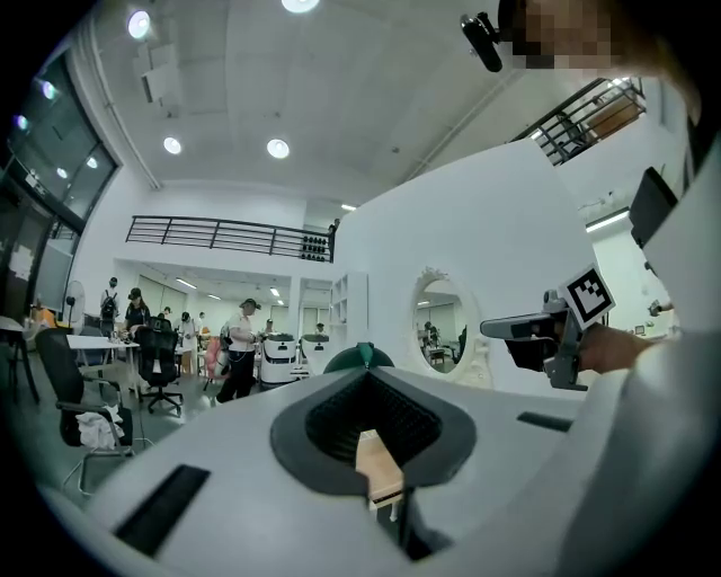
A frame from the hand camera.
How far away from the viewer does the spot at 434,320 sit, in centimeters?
101.1 cm
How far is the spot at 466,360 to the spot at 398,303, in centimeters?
76.6 cm
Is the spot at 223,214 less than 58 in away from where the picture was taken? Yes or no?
No
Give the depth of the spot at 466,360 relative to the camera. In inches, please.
28.1 in
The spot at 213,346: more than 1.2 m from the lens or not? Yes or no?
Yes
